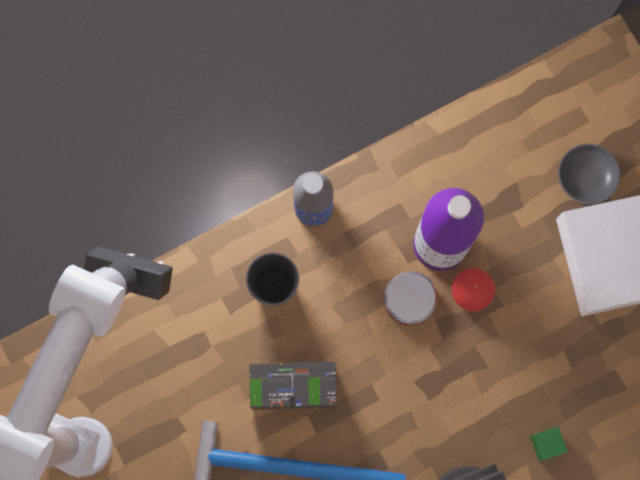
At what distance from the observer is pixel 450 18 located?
315.3 cm

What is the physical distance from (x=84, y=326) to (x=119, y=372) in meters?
0.417

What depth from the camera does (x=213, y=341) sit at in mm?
2093

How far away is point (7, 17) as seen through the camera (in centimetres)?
315.5

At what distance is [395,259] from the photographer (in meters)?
2.117

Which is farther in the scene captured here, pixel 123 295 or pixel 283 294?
pixel 283 294

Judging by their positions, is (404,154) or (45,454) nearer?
(45,454)

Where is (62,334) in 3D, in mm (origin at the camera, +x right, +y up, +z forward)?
(-334, -123, 1668)

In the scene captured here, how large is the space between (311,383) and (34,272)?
1.241 meters

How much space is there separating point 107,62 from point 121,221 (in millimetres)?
398

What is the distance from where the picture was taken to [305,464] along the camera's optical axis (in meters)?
2.034

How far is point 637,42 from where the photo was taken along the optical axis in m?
2.183

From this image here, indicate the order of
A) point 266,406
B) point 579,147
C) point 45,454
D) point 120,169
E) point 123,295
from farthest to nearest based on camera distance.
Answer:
point 120,169 > point 579,147 > point 266,406 > point 123,295 > point 45,454

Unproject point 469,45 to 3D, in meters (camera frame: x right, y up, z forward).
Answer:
(0.365, 0.475, 3.140)

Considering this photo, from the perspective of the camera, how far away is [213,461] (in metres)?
2.035

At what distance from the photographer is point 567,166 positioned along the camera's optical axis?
2136mm

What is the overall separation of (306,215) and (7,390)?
0.562 m
